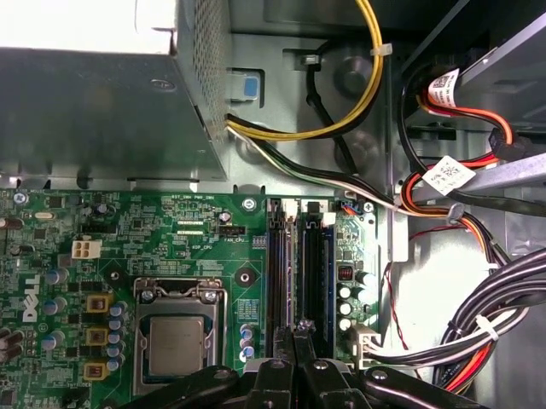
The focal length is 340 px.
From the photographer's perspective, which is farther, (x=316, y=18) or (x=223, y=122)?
(x=316, y=18)

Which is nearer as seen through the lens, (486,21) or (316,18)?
(486,21)

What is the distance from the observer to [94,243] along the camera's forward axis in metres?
0.193

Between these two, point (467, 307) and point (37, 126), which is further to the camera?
point (467, 307)

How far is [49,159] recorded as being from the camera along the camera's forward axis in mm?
157

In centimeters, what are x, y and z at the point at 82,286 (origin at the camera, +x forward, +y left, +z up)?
(19.3, 10.9, -4.5)

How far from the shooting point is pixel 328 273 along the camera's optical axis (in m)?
0.183

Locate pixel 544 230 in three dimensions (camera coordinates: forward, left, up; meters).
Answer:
(0.163, -0.133, -0.010)

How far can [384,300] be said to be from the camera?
214 millimetres

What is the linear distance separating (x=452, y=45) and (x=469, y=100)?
28 millimetres

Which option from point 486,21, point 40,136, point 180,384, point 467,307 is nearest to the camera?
point 180,384

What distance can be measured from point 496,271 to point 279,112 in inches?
5.95

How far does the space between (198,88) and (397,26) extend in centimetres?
17.2

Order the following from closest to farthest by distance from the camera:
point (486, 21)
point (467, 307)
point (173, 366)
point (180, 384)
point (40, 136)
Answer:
point (180, 384) < point (40, 136) < point (486, 21) < point (467, 307) < point (173, 366)

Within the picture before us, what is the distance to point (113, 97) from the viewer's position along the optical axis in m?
0.083

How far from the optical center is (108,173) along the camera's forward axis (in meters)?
0.188

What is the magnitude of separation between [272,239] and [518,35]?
0.139 m

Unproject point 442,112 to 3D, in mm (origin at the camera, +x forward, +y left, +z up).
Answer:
(157, -80, 46)

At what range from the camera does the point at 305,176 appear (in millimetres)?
203

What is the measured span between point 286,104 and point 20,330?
0.207 meters

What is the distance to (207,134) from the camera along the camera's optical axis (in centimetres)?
11.5

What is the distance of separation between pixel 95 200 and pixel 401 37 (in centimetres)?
21.8

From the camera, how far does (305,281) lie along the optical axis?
19.0 centimetres
